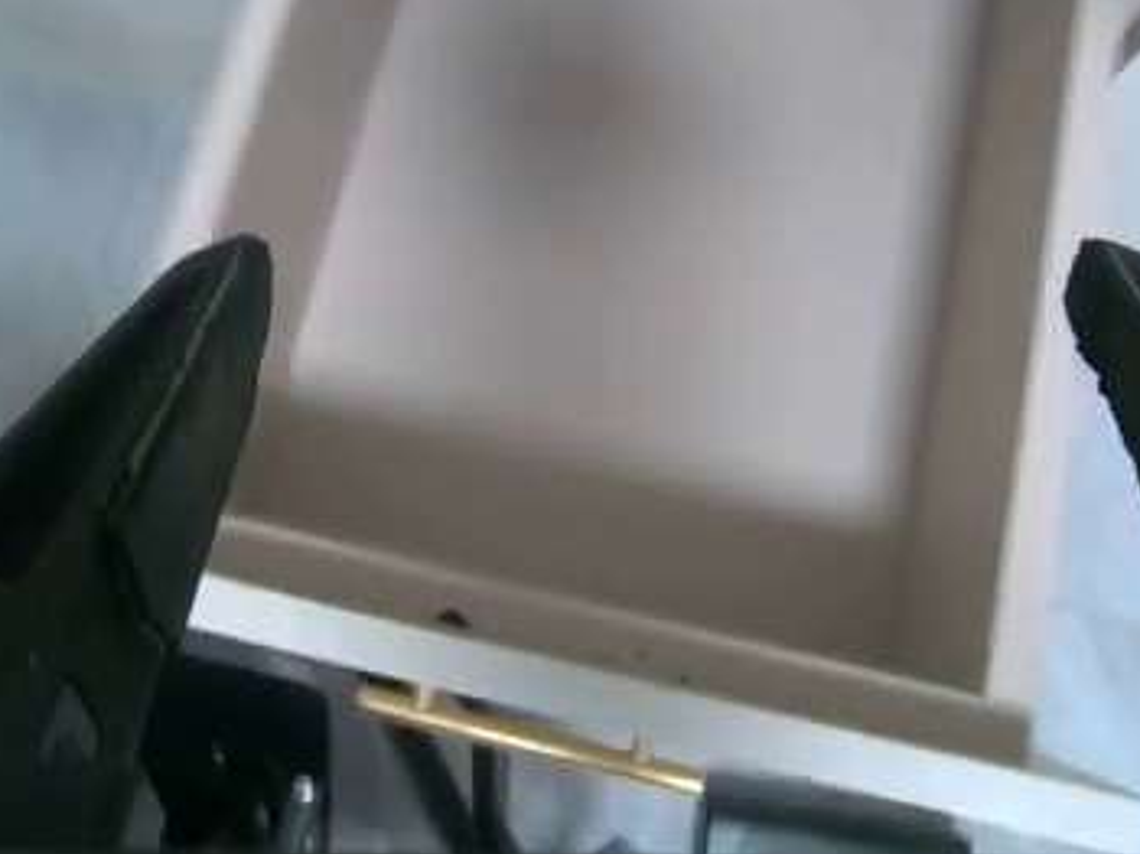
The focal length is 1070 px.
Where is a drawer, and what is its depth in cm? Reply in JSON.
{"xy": [649, 135], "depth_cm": 53.3}
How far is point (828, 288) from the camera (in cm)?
51.5
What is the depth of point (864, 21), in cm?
53.9
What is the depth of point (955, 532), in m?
0.422
